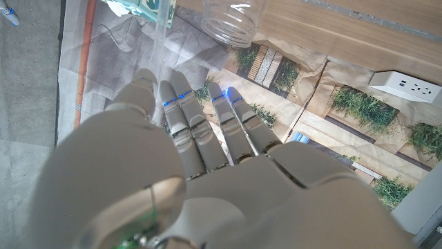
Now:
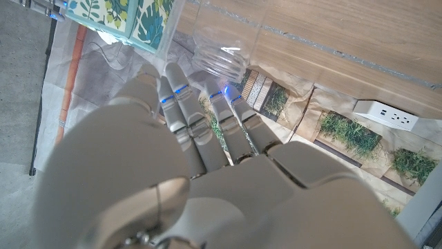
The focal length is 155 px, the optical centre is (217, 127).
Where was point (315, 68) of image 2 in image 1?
[329, 36]
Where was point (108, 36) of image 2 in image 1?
[117, 6]
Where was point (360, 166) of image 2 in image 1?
[374, 142]
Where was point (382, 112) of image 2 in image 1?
[402, 83]
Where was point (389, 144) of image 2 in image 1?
[406, 119]
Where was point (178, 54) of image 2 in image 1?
[185, 33]
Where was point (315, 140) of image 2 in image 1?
[326, 116]
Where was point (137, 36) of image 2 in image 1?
[146, 4]
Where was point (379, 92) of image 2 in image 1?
[399, 60]
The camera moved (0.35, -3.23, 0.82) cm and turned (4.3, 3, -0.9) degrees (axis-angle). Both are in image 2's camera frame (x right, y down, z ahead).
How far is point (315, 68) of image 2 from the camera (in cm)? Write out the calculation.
Same point in image 1: (329, 36)
Lens distortion: small, but non-square pixels can throw off triangulation
Depth by eye ~ 43.3 cm
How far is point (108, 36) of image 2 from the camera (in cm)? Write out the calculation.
Same point in image 1: (117, 6)
Lens distortion: small, but non-square pixels can throw off triangulation
Depth by eye ~ 27.0 cm
